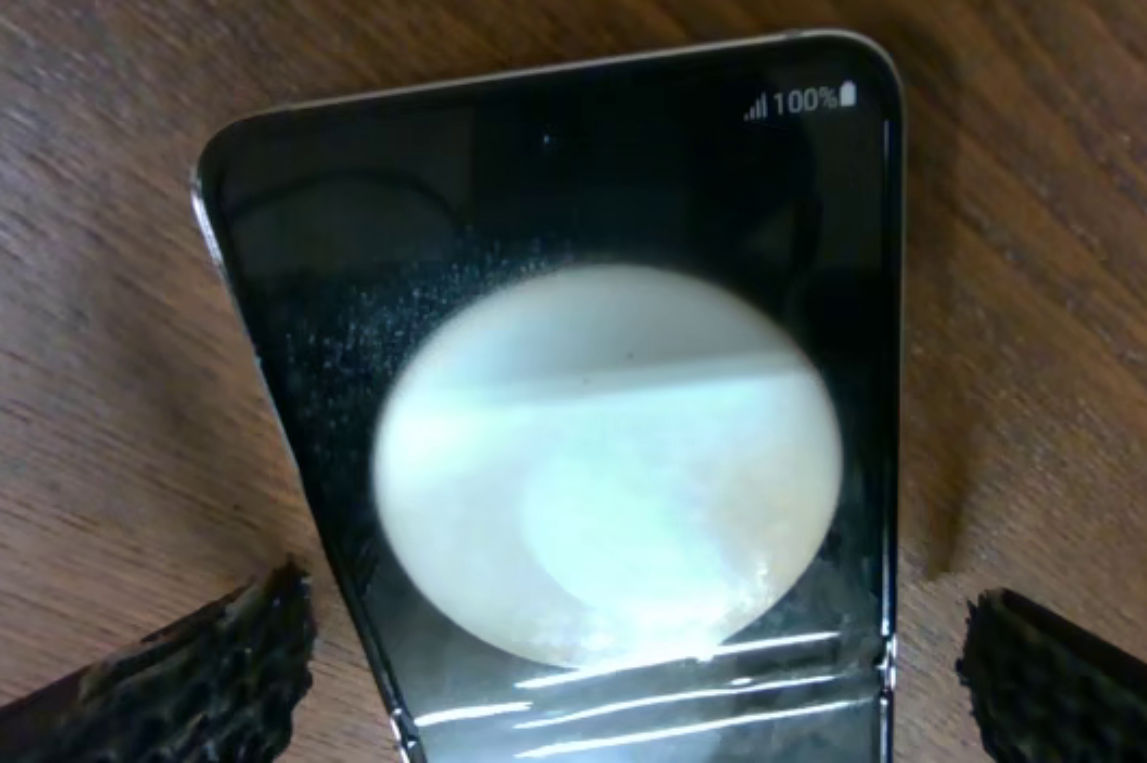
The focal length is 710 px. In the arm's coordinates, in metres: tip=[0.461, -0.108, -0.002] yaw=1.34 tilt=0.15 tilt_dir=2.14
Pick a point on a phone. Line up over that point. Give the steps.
Phone: pixel (638, 202)
Spot straight below the gripper: (643, 613)
Error right in the image: about -0.002 m
Error up in the image: about 0.055 m
Image right, in the arm's axes = (cos(yaw), sin(yaw)) = (cos(1.34), sin(1.34)) = (0.229, 0.973)
Image up, in the arm's axes = (-sin(yaw), cos(yaw)) = (-0.973, 0.229)
Move = error right * image right + error up * image up = -0.002 * (0.229, 0.973) + 0.055 * (-0.973, 0.229) = (-0.054, 0.011) m
Goal = tip + move = (0.461, -0.108) + (-0.054, 0.011) = (0.407, -0.097) m
Length of the move = sqrt((-0.054)^2 + 0.011^2) = 0.055 m
Lined up to begin with (within 0.02 m)? 0.055 >= 0.02, so no
